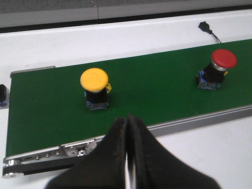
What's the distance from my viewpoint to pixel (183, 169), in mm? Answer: 66 mm
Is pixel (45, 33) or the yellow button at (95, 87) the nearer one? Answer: The yellow button at (95, 87)
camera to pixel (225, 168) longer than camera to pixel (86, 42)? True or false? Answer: False
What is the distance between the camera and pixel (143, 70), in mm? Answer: 370 mm
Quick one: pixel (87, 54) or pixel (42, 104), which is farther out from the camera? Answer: Pixel (87, 54)
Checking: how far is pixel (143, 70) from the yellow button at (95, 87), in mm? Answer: 133 mm
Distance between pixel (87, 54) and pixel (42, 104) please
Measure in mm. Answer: 189 mm
